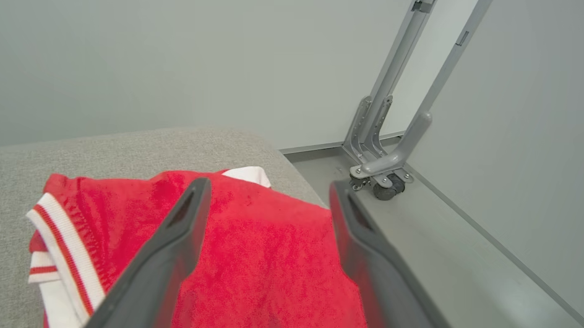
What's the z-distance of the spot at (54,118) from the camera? 512mm
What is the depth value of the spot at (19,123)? 489mm
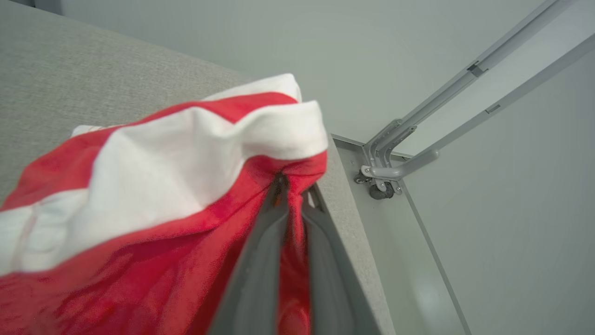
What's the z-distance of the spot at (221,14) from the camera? 465mm
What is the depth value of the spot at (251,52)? 540mm
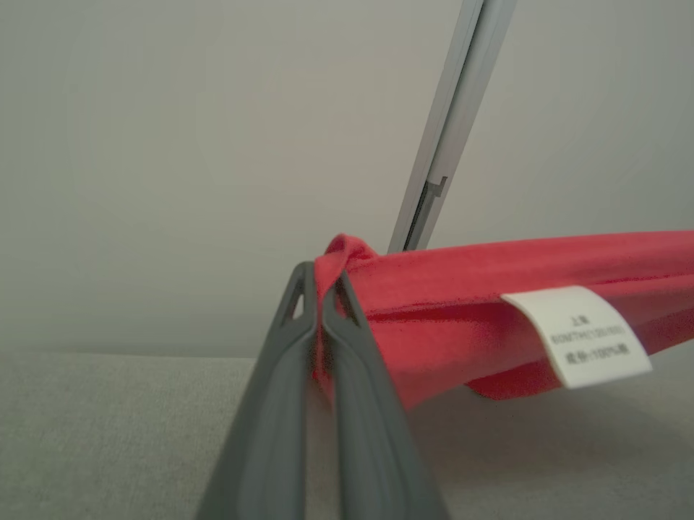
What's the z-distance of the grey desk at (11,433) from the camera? 261mm
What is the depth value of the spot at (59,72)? 312mm
